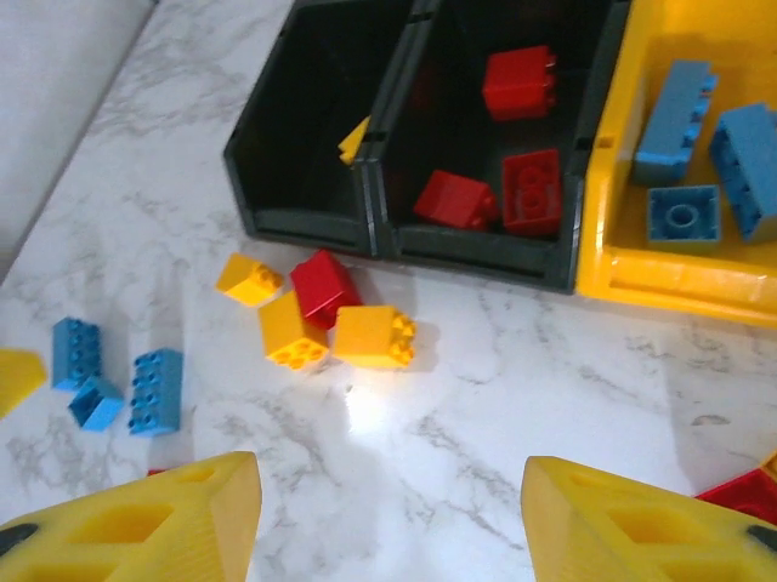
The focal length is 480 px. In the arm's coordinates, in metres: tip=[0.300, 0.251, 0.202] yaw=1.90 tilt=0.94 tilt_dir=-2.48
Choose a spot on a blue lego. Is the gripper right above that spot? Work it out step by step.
Blue lego: at (664, 150)
Spot straight below the gripper: (538, 502)
Gap right in the image ≈ 0.091 m
Gap up in the image ≈ 0.169 m
Image right, in the arm's axes = (cos(yaw), sin(yaw)) = (cos(1.90), sin(1.90)) = (-0.323, 0.946)
Image up, in the arm's axes = (-sin(yaw), cos(yaw)) = (-0.946, -0.323)
Move = gap right × image right + gap up × image up = 0.091 × (-0.323, 0.946) + 0.169 × (-0.946, -0.323) = (-0.189, 0.031) m
Goal = tip + move = (0.300, 0.251) + (-0.189, 0.031) = (0.111, 0.282) m
Distance to move = √((-0.189)² + 0.031²) = 0.192 m
Lined up (within 0.02 m)? 0.192 ≥ 0.02, so no
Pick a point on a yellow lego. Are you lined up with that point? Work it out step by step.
Yellow lego: at (373, 336)
Spot straight below the gripper: (538, 502)
Gap right in the image ≈ -0.081 m
Gap up in the image ≈ 0.091 m
Image right, in the arm's axes = (cos(yaw), sin(yaw)) = (cos(1.90), sin(1.90)) = (-0.323, 0.946)
Image up, in the arm's axes = (-sin(yaw), cos(yaw)) = (-0.946, -0.323)
Move = gap right × image right + gap up × image up = -0.081 × (-0.323, 0.946) + 0.091 × (-0.946, -0.323) = (-0.060, -0.106) m
Goal = tip + move = (0.300, 0.251) + (-0.060, -0.106) = (0.240, 0.145) m
Distance to move = √((-0.060)² + (-0.106)²) = 0.122 m
Lined up (within 0.02 m)? 0.122 ≥ 0.02, so no
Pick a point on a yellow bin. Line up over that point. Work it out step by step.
Yellow bin: at (730, 284)
Spot straight below the gripper: (538, 502)
Gap right in the image ≈ 0.100 m
Gap up in the image ≈ 0.087 m
Image right, in the arm's axes = (cos(yaw), sin(yaw)) = (cos(1.90), sin(1.90)) = (-0.323, 0.946)
Image up, in the arm's axes = (-sin(yaw), cos(yaw)) = (-0.946, -0.323)
Move = gap right × image right + gap up × image up = 0.100 × (-0.323, 0.946) + 0.087 × (-0.946, -0.323) = (-0.115, 0.066) m
Goal = tip + move = (0.300, 0.251) + (-0.115, 0.066) = (0.185, 0.317) m
Distance to move = √((-0.115)² + 0.066²) = 0.133 m
Lined up already (within 0.02 m)? 0.133 ≥ 0.02, so no
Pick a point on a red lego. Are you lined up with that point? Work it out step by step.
Red lego: at (519, 85)
Spot straight below the gripper: (538, 502)
Gap right in the image ≈ 0.023 m, ignoring height (the point only appears left of the landing spot because of the viewpoint)
Gap up in the image ≈ 0.245 m
Image right, in the arm's axes = (cos(yaw), sin(yaw)) = (cos(1.90), sin(1.90)) = (-0.323, 0.946)
Image up, in the arm's axes = (-sin(yaw), cos(yaw)) = (-0.946, -0.323)
Move = gap right × image right + gap up × image up = 0.023 × (-0.323, 0.946) + 0.245 × (-0.946, -0.323) = (-0.239, -0.057) m
Goal = tip + move = (0.300, 0.251) + (-0.239, -0.057) = (0.061, 0.194) m
Distance to move = √((-0.239)² + (-0.057)²) = 0.246 m
Lined up (within 0.02 m)? 0.246 ≥ 0.02, so no
